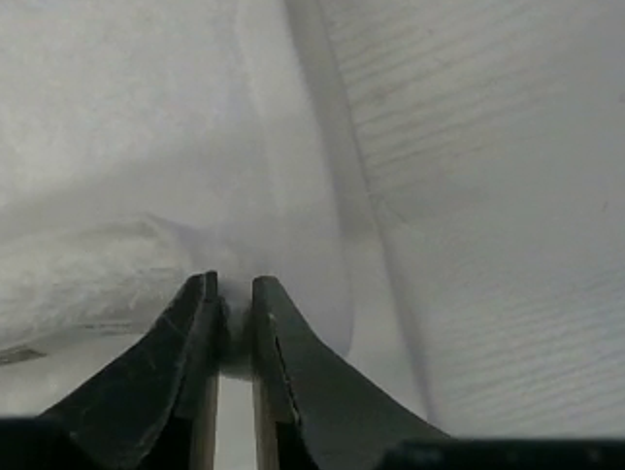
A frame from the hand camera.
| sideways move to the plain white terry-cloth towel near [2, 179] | 9 centimetres to the left |
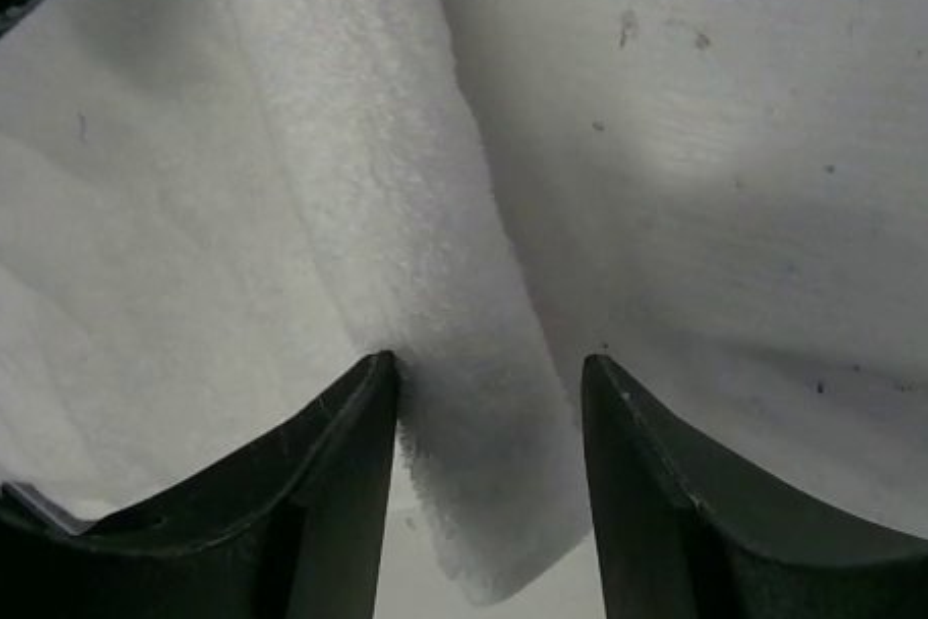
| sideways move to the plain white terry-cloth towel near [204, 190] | 9 centimetres to the left |
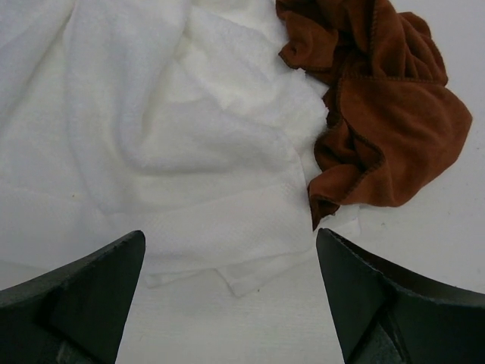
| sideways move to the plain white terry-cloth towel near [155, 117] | 9 centimetres to the left |
